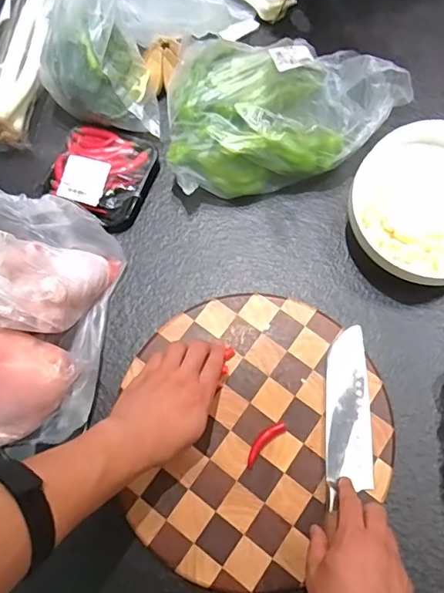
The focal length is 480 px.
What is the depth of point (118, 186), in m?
0.652
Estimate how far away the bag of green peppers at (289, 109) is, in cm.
66.4
